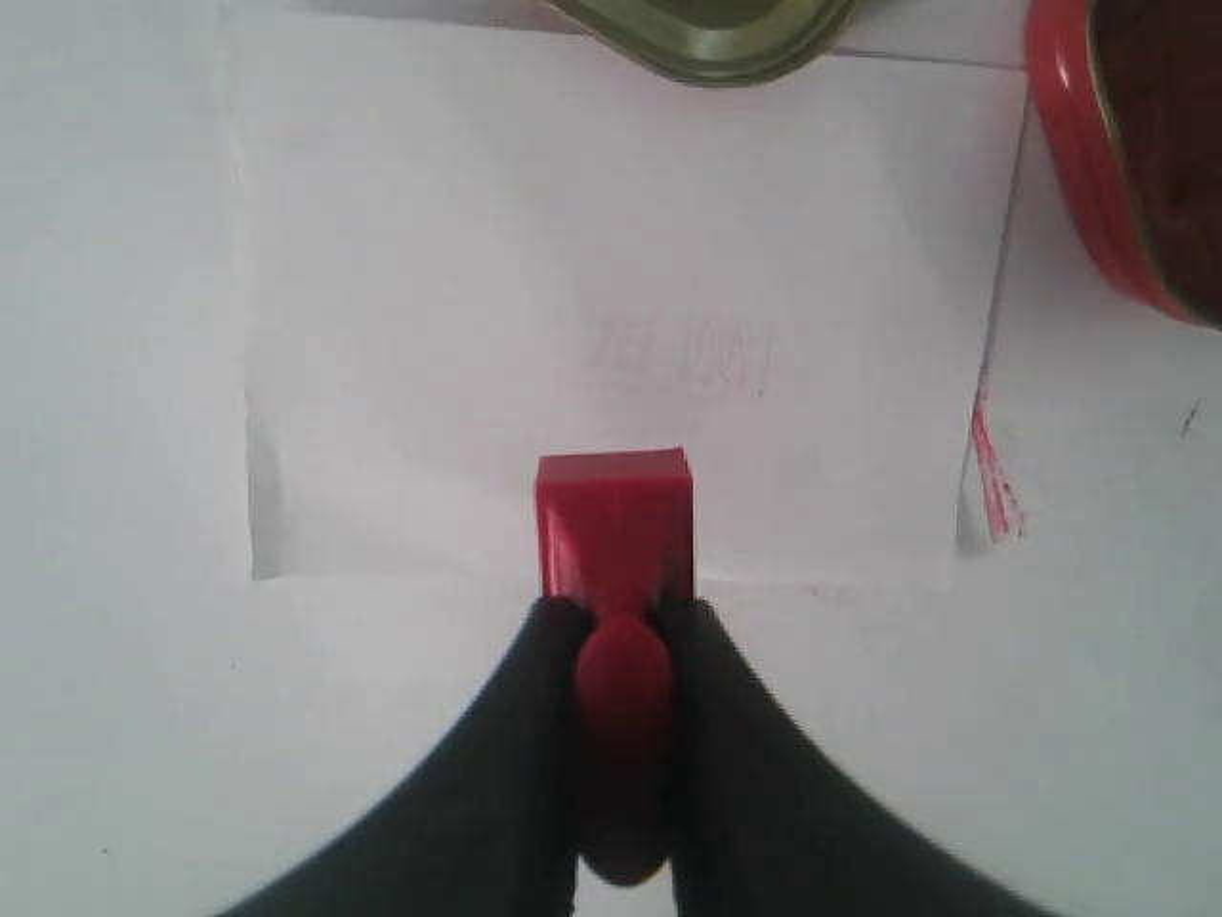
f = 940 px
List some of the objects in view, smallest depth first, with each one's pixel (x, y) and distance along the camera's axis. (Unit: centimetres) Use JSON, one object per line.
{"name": "red container", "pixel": [1070, 94], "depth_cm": 16.3}
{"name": "white paper sheet", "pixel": [474, 255], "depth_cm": 17.4}
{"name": "white paper sheet", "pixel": [123, 461], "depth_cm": 17.9}

